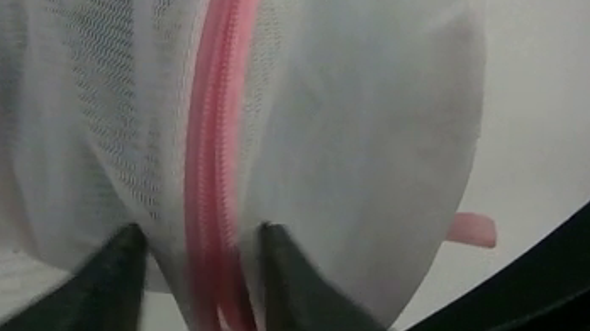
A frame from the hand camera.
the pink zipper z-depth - 14 centimeters
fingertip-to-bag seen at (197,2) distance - 5 centimeters
